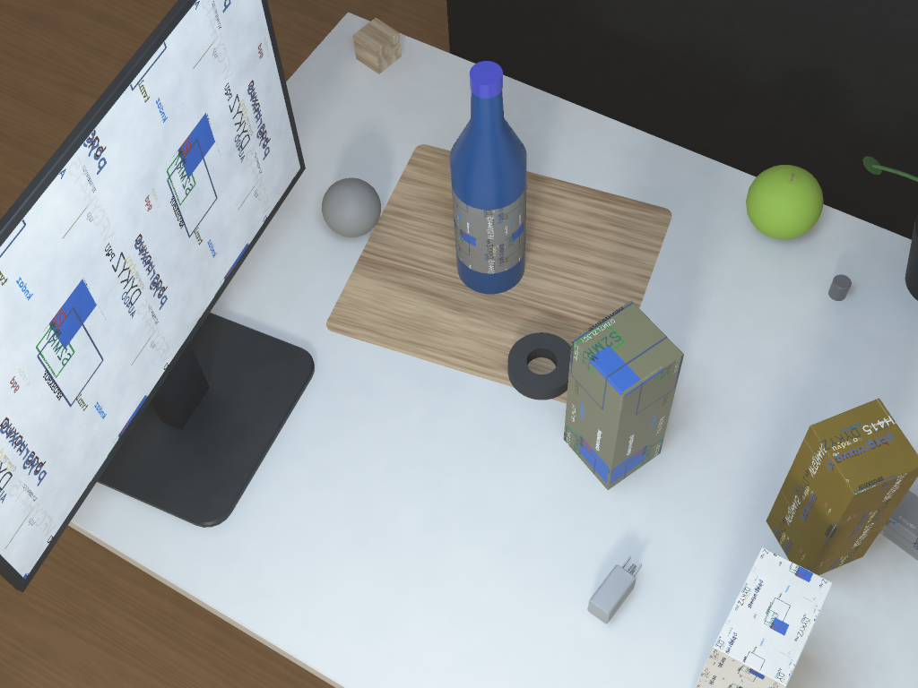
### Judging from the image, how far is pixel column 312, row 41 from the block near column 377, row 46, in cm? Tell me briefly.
Best guess: 99.8 cm.

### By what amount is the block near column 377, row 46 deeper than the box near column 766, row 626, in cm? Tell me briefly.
Just about 52.1 cm.

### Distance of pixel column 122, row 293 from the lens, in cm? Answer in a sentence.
It's 100.4 cm away.

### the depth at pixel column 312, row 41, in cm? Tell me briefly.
Maybe 240.3 cm.

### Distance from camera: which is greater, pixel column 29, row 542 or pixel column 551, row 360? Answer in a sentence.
Pixel column 551, row 360 is further away.

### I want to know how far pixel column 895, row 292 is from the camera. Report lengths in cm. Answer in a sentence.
It's roughly 128.9 cm from the lens.

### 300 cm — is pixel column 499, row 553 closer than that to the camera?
yep

